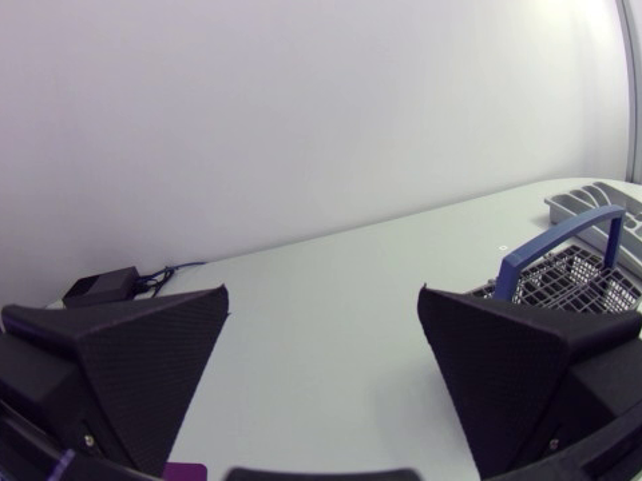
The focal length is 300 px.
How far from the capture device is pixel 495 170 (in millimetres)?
793

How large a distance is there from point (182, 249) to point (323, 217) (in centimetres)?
39.1

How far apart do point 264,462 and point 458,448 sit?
223 millimetres

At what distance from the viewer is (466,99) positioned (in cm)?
68.9

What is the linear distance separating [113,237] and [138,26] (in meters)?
0.574

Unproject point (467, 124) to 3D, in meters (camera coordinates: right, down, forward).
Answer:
(0.405, -0.312, 0.721)

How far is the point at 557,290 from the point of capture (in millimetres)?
276

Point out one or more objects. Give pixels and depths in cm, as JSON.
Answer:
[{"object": "basket", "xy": [563, 273], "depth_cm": 29.2}]

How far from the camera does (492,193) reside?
32.53 inches

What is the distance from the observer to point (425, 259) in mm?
599

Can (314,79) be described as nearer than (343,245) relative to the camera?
Yes

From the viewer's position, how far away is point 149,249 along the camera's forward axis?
75.0 centimetres

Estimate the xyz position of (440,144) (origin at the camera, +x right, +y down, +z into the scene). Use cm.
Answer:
(32.1, -25.2, 73.7)

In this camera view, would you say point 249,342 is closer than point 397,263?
Yes

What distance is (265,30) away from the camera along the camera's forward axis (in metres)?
0.558

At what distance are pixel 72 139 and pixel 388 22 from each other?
879 mm

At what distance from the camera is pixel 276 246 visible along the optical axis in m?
0.800

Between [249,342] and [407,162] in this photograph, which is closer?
[249,342]
